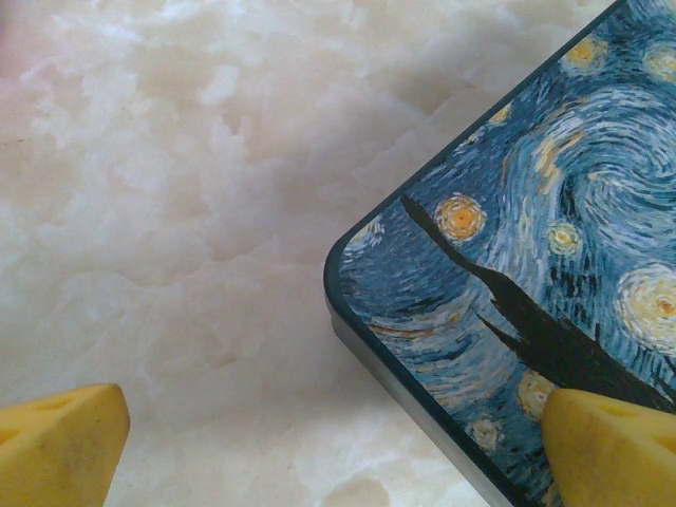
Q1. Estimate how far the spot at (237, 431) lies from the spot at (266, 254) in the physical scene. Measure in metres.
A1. 0.074

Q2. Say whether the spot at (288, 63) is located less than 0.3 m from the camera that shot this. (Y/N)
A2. Y.

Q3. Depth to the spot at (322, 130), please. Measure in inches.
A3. 8.0

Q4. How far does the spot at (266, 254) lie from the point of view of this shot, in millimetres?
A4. 184

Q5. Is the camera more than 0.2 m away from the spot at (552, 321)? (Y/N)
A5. N.

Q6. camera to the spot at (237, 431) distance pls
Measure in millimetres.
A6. 163

